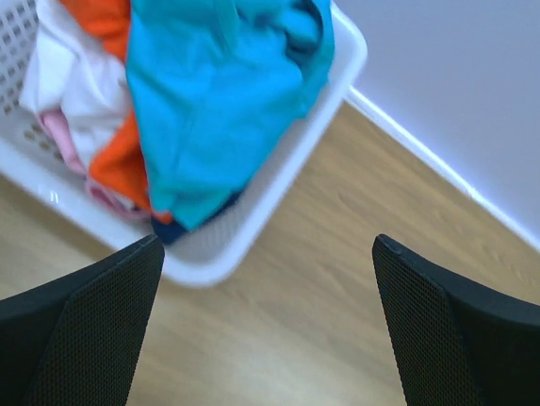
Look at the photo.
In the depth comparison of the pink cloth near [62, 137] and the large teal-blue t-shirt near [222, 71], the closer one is the large teal-blue t-shirt.
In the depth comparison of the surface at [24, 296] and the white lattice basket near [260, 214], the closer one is the surface at [24, 296].
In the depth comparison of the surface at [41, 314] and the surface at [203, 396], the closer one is the surface at [41, 314].
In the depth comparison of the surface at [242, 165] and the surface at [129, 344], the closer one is the surface at [129, 344].
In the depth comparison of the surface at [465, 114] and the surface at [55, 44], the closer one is the surface at [55, 44].
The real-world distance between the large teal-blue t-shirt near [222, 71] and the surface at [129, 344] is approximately 205 mm.
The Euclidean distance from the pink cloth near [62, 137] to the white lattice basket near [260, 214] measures 183 mm.
